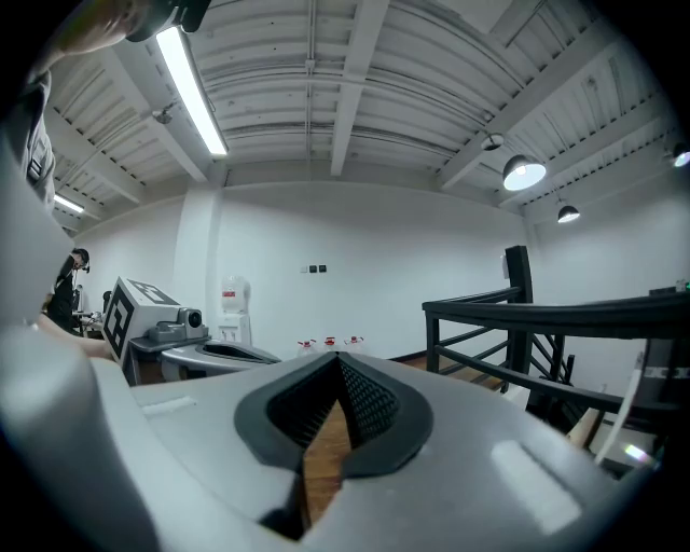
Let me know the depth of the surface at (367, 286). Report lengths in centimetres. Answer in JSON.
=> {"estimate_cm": 212.4}
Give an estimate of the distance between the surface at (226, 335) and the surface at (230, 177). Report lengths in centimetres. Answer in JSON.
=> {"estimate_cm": 220.1}
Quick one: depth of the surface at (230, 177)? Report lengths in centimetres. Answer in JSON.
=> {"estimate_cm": 194.7}
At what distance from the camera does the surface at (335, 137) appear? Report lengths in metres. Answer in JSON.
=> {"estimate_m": 1.493}
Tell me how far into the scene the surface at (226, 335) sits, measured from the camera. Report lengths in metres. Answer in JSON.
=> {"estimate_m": 1.544}
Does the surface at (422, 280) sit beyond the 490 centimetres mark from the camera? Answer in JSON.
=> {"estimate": false}
